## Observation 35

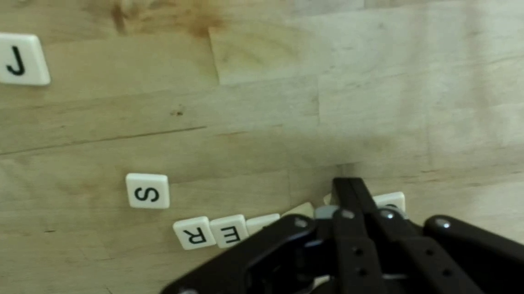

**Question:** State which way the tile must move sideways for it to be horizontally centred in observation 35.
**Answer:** Right.

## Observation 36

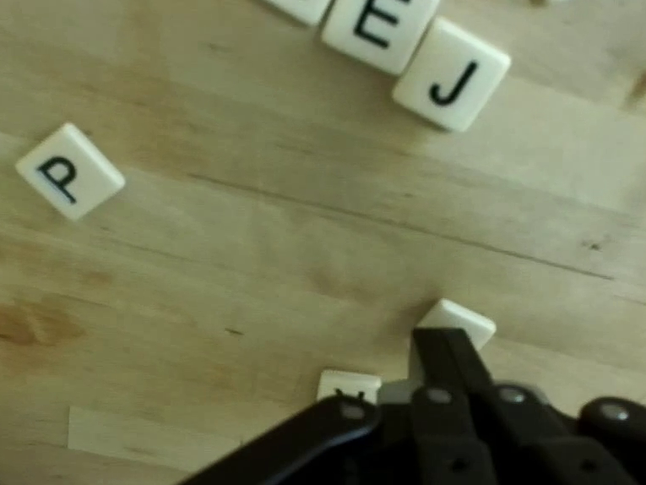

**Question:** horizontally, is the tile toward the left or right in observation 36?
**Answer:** Right.

